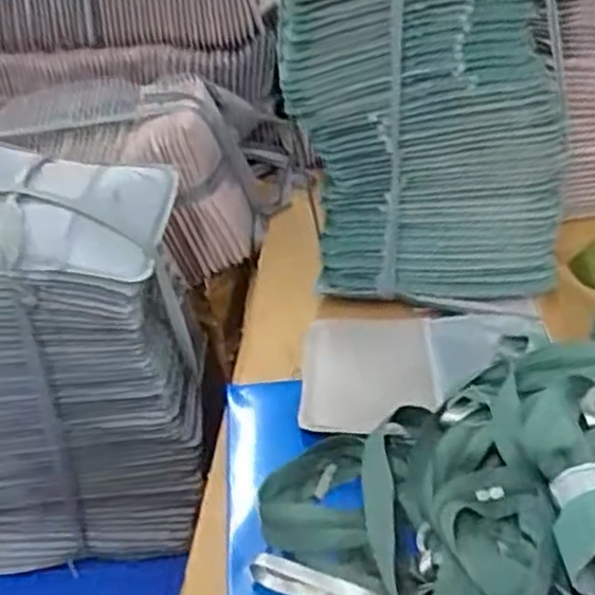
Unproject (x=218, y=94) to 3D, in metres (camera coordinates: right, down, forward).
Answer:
(-0.128, -0.329, 1.169)

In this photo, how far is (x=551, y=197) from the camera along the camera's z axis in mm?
872

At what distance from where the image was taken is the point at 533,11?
0.794 metres

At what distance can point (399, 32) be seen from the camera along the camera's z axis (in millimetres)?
781

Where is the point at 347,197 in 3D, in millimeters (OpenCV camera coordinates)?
(63, -127, 915)

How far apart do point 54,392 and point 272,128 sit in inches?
24.21

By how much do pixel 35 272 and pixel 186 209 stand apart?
30.1 centimetres

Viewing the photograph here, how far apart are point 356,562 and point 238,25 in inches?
33.96

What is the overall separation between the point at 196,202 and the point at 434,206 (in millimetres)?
316

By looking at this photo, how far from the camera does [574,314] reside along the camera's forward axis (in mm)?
991

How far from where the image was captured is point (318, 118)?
83.2 cm

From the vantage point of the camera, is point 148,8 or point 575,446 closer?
point 575,446

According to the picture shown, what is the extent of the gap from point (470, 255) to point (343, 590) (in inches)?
17.76

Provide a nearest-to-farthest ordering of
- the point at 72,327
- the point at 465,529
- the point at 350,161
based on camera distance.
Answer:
the point at 465,529, the point at 72,327, the point at 350,161

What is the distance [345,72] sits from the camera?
0.803m

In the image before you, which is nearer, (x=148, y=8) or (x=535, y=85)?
(x=535, y=85)

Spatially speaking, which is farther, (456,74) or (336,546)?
(456,74)

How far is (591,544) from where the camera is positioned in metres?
0.535

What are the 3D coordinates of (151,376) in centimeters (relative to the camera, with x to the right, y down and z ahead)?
(-16.3, 8.7, 82.6)

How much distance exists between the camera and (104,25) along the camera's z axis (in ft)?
3.815

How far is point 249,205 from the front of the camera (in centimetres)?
105.4

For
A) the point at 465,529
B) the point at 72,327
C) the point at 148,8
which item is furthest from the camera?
the point at 148,8

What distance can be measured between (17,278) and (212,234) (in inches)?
13.67
